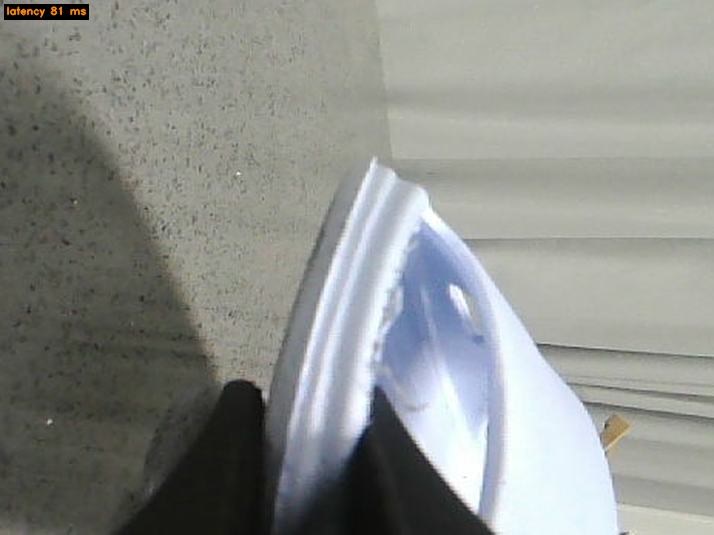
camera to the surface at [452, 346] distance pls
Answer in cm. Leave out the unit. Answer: 16.1
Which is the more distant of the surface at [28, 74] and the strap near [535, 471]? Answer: surface at [28, 74]
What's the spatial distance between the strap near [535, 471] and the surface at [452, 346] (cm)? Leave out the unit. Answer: 2.9
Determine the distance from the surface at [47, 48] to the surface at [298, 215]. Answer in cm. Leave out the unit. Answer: 25.4
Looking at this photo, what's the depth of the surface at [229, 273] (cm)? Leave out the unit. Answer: 34.2
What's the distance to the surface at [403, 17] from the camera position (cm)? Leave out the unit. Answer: 62.7
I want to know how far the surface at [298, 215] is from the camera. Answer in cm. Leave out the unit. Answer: 44.4
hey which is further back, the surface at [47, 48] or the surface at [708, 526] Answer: surface at [708, 526]
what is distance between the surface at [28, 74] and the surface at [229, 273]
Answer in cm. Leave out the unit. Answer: 16.4
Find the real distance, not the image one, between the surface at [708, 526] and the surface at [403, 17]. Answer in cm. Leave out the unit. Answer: 106.5
